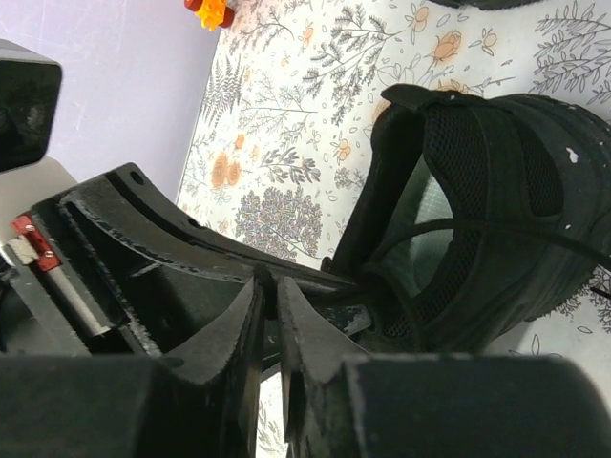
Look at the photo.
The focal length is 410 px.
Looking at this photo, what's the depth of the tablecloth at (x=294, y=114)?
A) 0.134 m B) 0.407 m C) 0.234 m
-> B
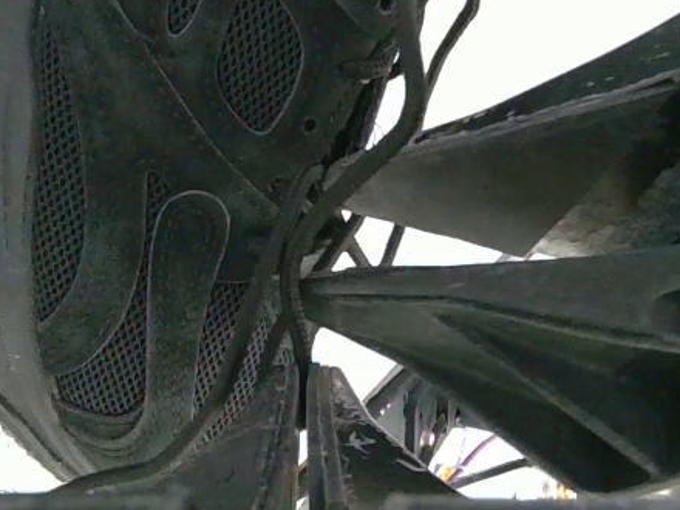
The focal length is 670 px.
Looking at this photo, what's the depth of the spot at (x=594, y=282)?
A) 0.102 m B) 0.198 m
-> A
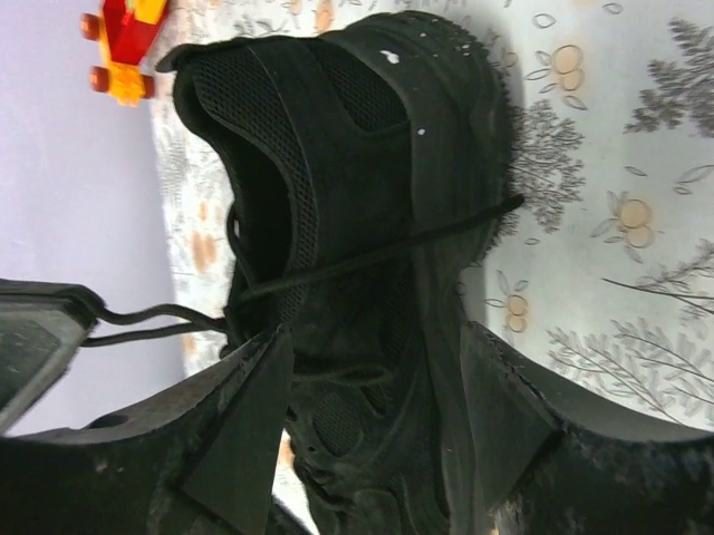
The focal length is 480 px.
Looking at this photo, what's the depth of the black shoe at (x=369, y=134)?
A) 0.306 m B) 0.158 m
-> B
